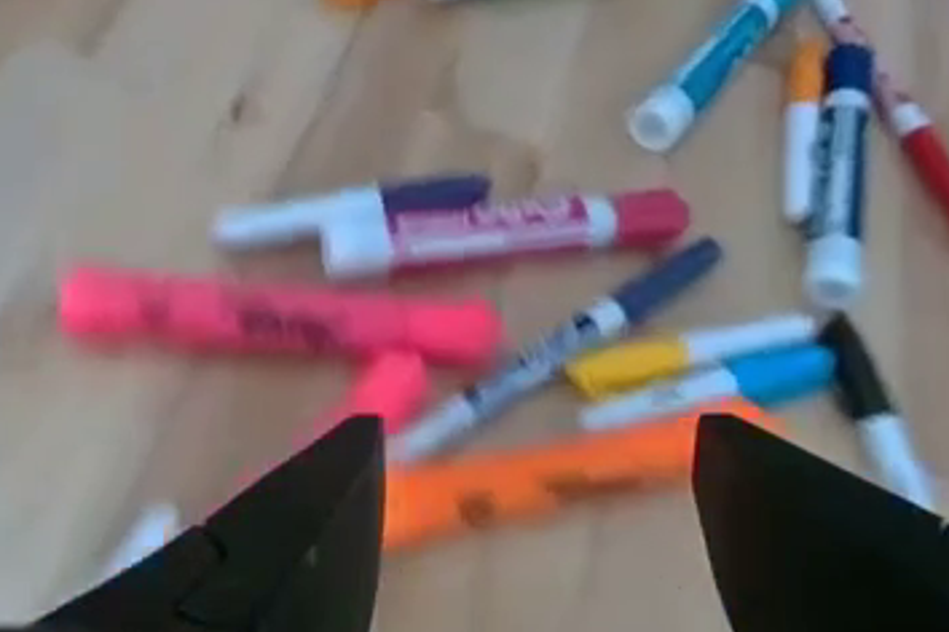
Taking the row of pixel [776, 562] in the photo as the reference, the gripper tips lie above it.
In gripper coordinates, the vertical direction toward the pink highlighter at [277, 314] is down.
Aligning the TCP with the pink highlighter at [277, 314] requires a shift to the left.
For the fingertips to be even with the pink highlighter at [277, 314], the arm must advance 13 cm.
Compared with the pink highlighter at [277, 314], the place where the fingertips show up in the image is lower.
